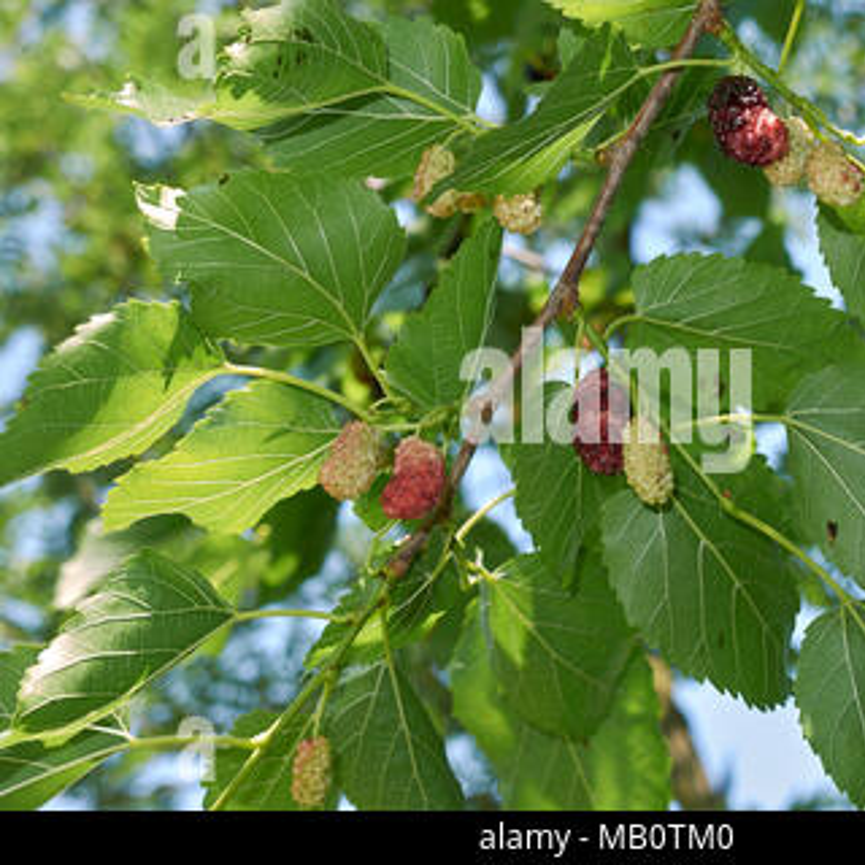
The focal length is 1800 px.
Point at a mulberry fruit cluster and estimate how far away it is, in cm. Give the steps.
Pixel: (782, 144)
Opposite edges: (712, 95), (860, 195)
Span in the image = sqrt((860 - 712)^2 + (195 - 95)^2) = 179 px
True span: about 3.7 cm
Depth = focal length * true span / span in the image = 1800 * 3.7 / 179 = 37.2 cm
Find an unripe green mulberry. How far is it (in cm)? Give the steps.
Pixel: (647, 463)
Opposite edges: (636, 417), (658, 506)
Span in the image = sqrt((658 - 636)^2 + (506 - 417)^2) = 92 px
True span: about 1.8 cm
Depth = focal length * true span / span in the image = 1800 * 1.8 / 92 = 35.2 cm
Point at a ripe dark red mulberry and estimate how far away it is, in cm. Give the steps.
Pixel: (601, 423)
Opposite edges: (596, 371), (604, 474)
Span in the image = sqrt((604 - 596)^2 + (474 - 371)^2) = 103 px
True span: about 2.1 cm
Depth = focal length * true span / span in the image = 1800 * 2.1 / 103 = 36.7 cm
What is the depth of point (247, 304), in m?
0.377
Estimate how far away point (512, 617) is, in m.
0.402
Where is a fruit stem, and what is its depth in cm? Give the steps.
Pixel: (771, 79)
Opposite edges: (720, 28), (831, 128)
Span in the image = sqrt((831 - 720)^2 + (128 - 28)^2) = 149 px
True span: about 3.1 cm
Depth = focal length * true span / span in the image = 1800 * 3.1 / 149 = 37.4 cm
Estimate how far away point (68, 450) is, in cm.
36.9
